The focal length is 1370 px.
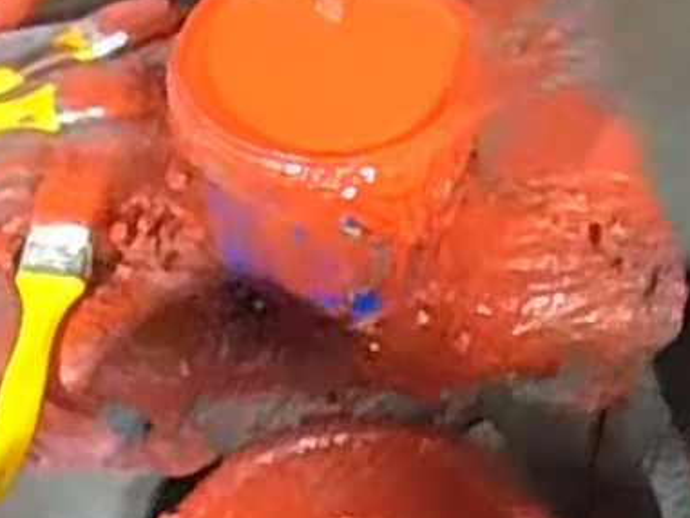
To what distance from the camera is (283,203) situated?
61.0 centimetres

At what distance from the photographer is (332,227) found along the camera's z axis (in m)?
0.62

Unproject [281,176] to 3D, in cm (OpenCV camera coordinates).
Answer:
(-2.8, -3.6, 60.5)

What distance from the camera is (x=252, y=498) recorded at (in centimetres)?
75.9

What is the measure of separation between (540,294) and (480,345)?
0.130ft

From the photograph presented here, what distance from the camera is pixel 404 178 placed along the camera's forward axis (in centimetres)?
59.1

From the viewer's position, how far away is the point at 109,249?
704mm

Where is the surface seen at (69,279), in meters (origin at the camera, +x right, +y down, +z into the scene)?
(-0.139, 0.011, 0.689)

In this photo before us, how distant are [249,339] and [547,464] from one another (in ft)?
0.77

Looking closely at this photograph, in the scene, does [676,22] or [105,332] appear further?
[676,22]

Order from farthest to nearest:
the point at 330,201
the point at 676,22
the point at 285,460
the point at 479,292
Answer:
the point at 676,22 → the point at 285,460 → the point at 479,292 → the point at 330,201

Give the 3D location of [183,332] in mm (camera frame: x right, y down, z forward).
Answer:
(-81, 37, 683)

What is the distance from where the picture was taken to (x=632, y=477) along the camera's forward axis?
2.692 feet

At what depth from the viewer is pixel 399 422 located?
30.30 inches

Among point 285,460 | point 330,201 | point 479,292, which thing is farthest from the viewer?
point 285,460

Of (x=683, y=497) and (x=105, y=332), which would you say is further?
(x=683, y=497)

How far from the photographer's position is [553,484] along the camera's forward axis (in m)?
0.82

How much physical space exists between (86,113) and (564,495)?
360mm

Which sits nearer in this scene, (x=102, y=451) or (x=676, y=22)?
(x=102, y=451)

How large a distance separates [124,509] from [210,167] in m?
0.29

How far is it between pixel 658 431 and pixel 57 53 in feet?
1.40

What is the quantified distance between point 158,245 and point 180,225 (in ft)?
0.06

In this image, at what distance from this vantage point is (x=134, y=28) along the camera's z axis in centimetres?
81.2
